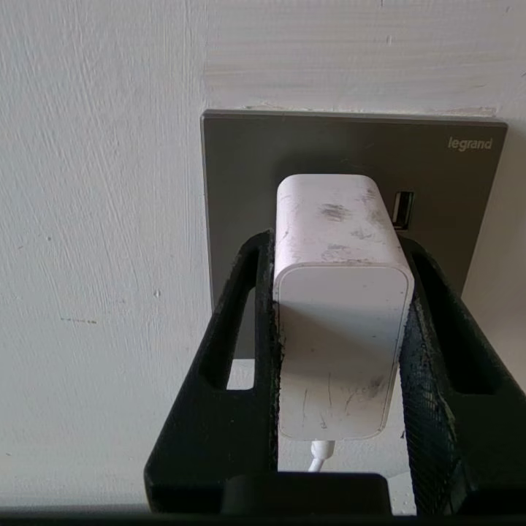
**Drawing a vertical line through the dark grey wall socket, how many of the white adapter and the dark grey wall socket lie strictly to its right in the picture: one or none?
A. none
B. one**
A. none

**In the camera image, is it false that the white adapter isn't on the dark grey wall socket's left?
A. no
B. yes**
B. yes

